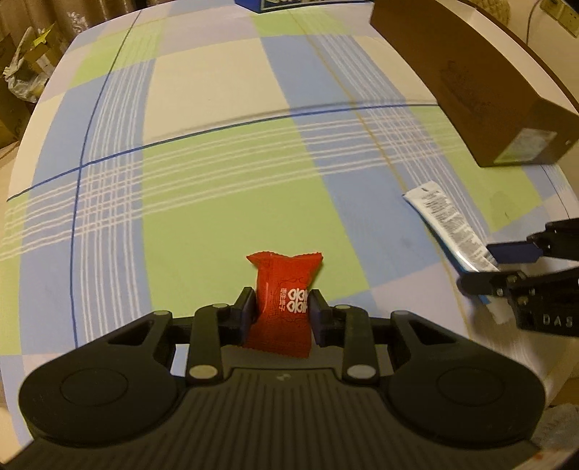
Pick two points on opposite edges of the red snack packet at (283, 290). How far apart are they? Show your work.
Actual size ~ 5.8 cm
Edge pixels: (281, 354), (285, 256)
Apparent size = sqrt((285 - 281)**2 + (354 - 256)**2) = 98 px
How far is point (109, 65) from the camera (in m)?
0.279
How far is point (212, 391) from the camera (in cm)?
5.3
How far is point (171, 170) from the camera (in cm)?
21.2
